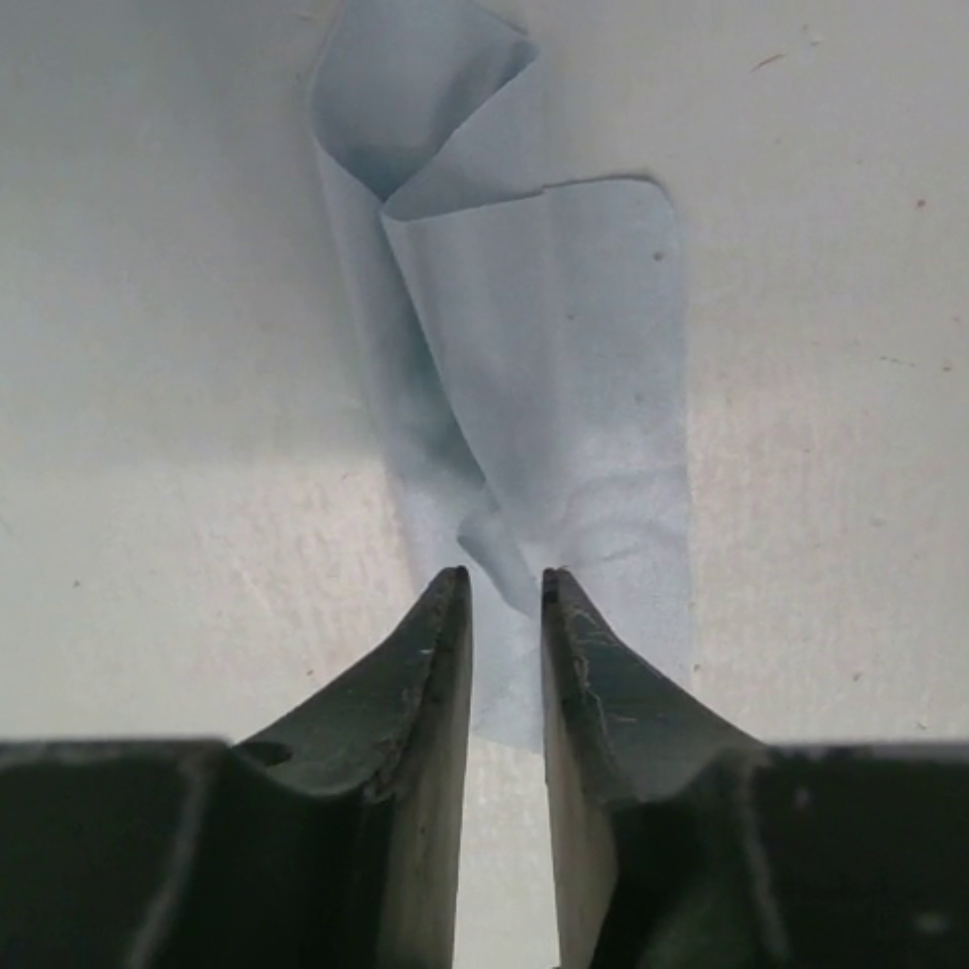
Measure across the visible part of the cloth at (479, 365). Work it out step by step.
True size: about 6.1 cm
Opposite edges: (368, 389), (682, 323)
Size in the image = sqrt((682 - 368)^2 + (389 - 323)^2) = 321 px
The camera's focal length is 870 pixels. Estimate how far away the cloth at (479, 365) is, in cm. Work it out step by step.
Distance from the camera = focal length * true size / size in the image = 870 * 6.1 / 321 = 16.5 cm
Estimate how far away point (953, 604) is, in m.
0.205
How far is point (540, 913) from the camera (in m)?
0.238
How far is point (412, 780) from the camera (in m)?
0.066
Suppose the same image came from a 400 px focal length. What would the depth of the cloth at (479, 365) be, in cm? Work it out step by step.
Distance from the camera = focal length * true size / size in the image = 400 * 6.1 / 321 = 7.6 cm
